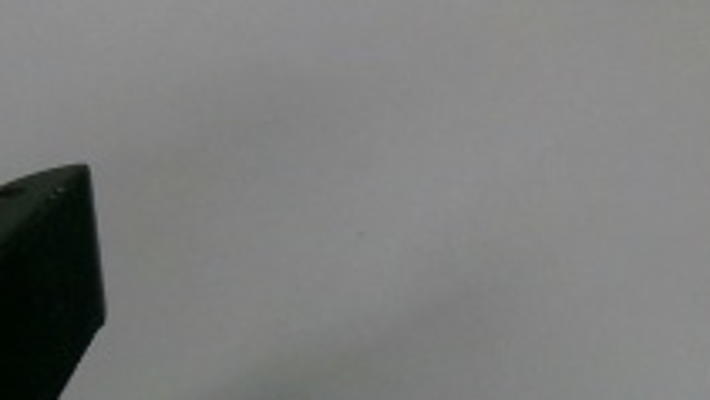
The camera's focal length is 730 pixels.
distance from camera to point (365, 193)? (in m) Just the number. 0.17
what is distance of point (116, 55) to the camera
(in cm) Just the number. 19
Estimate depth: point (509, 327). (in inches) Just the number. 6
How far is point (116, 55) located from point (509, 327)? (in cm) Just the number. 12
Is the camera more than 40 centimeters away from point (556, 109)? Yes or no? no
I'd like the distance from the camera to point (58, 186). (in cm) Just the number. 9
